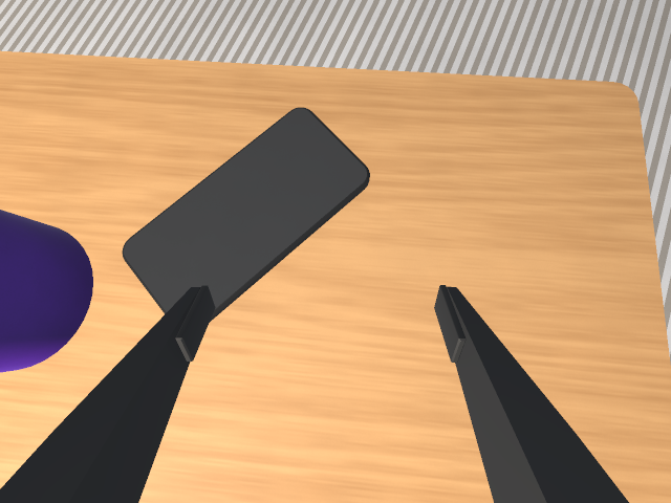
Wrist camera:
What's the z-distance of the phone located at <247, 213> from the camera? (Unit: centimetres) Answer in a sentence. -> Along the camera's viewing axis, the phone located at <247, 213> is 19.4 centimetres out.
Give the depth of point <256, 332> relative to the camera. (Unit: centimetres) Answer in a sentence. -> The camera is separated from point <256, 332> by 18.7 centimetres.
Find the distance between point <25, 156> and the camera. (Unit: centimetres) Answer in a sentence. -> From the viewpoint of this photo, point <25, 156> is 21.6 centimetres away.
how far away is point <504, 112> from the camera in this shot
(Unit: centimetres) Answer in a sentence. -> The z-distance from the camera to point <504, 112> is 21.1 centimetres.
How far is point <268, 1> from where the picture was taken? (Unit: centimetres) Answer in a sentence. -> From the lens, point <268, 1> is about 23.7 centimetres away.
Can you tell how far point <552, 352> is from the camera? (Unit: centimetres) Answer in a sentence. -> Seen from the camera, point <552, 352> lies at a depth of 17.9 centimetres.
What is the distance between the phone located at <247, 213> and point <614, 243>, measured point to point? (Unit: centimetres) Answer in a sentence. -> The 3D distance between the phone located at <247, 213> and point <614, 243> comes to 21.9 centimetres.
